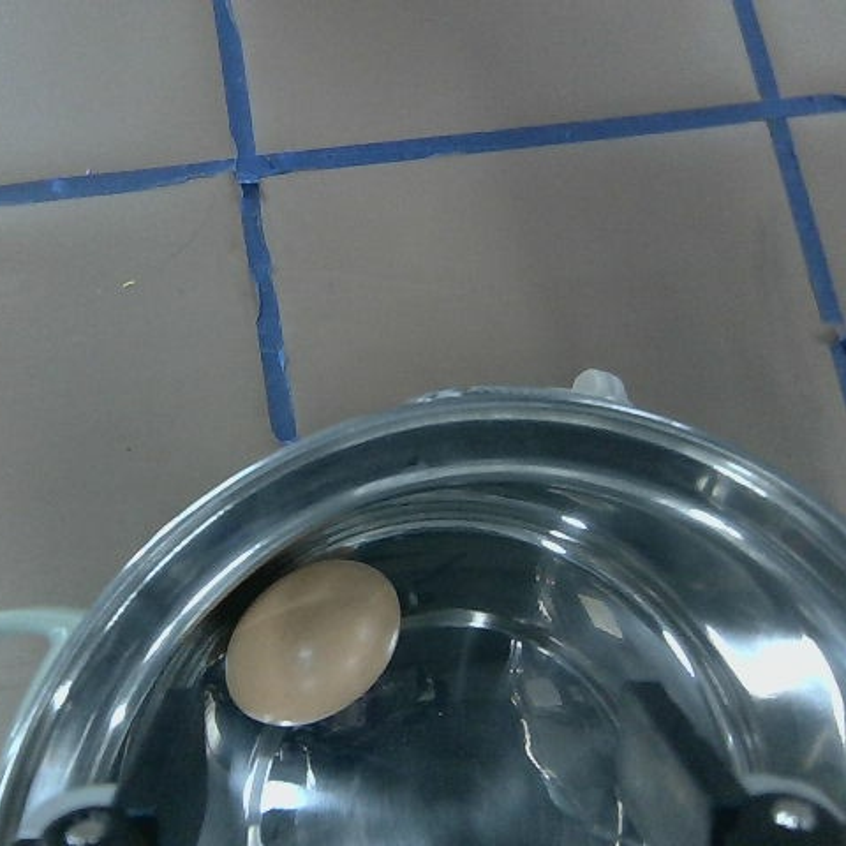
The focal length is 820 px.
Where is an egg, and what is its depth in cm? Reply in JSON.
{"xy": [311, 647], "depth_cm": 23.8}
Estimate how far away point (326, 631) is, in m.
0.24
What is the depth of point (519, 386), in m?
0.34
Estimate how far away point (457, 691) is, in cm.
27.8
